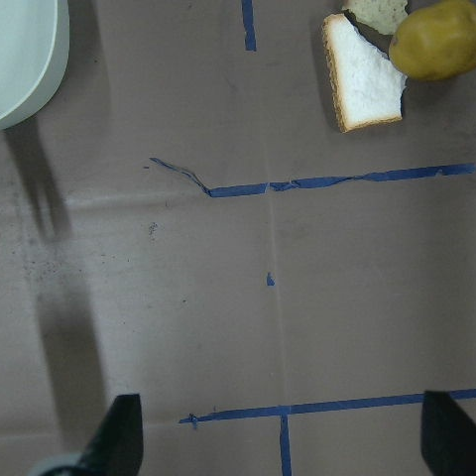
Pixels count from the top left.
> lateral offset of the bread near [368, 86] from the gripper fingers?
10.4 cm right
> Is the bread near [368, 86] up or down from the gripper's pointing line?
up
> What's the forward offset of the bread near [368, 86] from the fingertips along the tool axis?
30.0 cm
